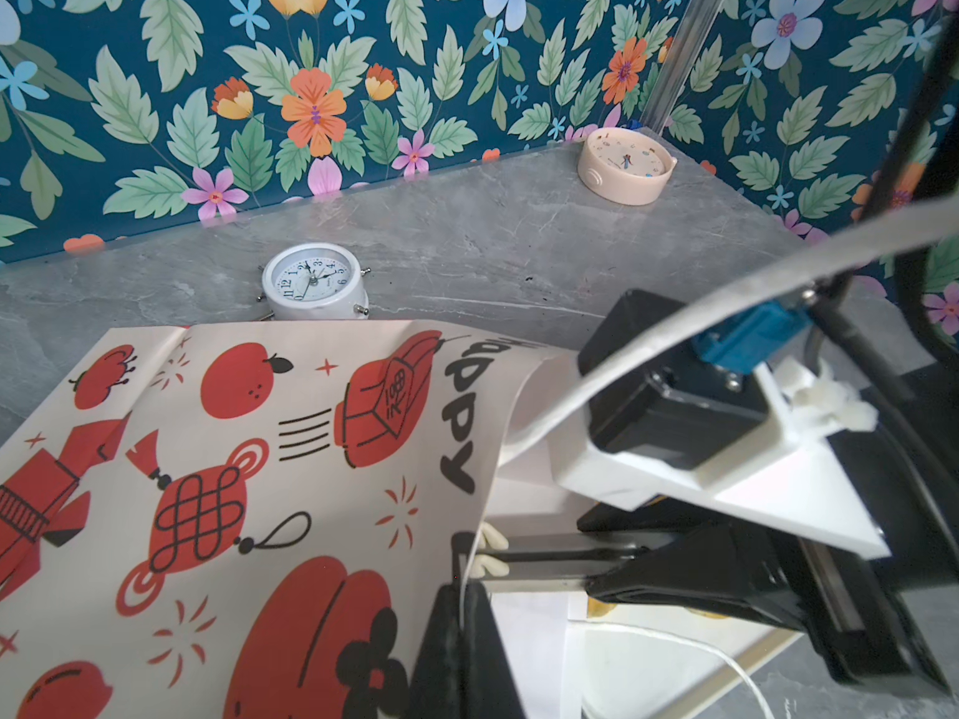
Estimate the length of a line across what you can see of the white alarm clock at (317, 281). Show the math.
Physical size: about 8.1 cm
Edges: (262, 281), (362, 281)
Size in the image = 362 - 262 = 100 px
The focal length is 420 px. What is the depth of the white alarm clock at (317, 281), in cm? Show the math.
Depth = focal length * physical size / size in the image = 420 * 8.1 / 100 = 34.0 cm
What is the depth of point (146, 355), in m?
0.248
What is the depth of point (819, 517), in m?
0.114
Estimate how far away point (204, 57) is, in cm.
37.8
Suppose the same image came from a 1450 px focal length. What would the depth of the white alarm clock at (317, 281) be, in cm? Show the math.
Depth = focal length * physical size / size in the image = 1450 * 8.1 / 100 = 117.5 cm
